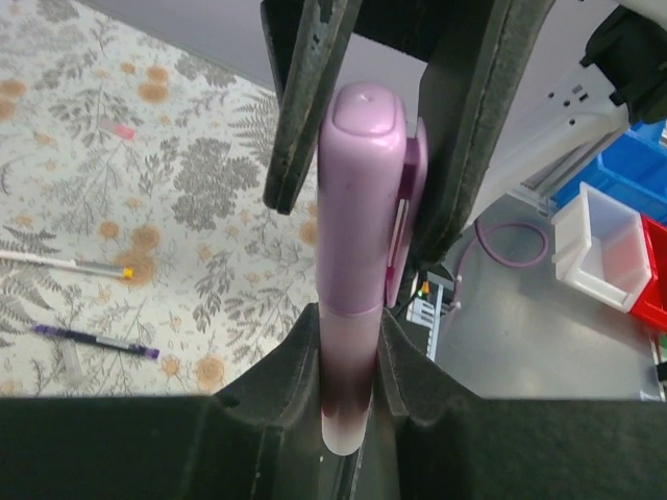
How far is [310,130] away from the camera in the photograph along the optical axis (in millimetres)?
70

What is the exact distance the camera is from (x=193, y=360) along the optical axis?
465mm

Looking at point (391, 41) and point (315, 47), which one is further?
point (391, 41)

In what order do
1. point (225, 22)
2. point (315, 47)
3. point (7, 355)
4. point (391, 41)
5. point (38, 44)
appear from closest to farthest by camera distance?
1. point (315, 47)
2. point (391, 41)
3. point (7, 355)
4. point (38, 44)
5. point (225, 22)

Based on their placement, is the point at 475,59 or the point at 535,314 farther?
the point at 535,314

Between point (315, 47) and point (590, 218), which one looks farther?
point (590, 218)

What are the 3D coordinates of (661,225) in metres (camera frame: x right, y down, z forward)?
(0.562, -0.042, 0.730)

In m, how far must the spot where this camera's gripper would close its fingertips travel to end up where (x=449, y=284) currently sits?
0.497

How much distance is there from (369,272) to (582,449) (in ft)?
0.194

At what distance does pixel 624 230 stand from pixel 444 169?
80.9 cm

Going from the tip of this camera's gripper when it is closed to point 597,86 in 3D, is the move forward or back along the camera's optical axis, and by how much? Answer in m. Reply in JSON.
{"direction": "forward", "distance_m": 0.235}

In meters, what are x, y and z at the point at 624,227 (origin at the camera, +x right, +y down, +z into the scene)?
(0.497, -0.039, 0.731)

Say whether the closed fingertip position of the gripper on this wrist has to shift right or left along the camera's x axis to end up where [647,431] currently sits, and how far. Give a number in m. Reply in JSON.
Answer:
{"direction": "right", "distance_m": 0.017}

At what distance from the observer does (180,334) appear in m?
0.475

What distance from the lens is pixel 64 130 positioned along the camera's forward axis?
56.3cm

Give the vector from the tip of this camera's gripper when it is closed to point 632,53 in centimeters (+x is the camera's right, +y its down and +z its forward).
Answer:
(25.1, -19.0, 22.1)

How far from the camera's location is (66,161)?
1.773 feet

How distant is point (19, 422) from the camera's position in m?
0.035

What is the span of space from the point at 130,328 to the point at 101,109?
30.8 cm

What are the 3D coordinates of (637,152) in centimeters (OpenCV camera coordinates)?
(57.3, -18.4, 80.8)

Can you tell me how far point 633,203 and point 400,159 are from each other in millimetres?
827

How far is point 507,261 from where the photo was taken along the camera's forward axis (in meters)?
0.672

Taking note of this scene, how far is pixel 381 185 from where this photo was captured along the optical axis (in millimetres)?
74

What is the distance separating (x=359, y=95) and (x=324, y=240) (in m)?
0.027

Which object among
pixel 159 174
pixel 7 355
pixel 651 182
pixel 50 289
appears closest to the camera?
pixel 7 355

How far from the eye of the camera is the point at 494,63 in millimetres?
71

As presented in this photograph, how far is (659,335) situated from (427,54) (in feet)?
2.625
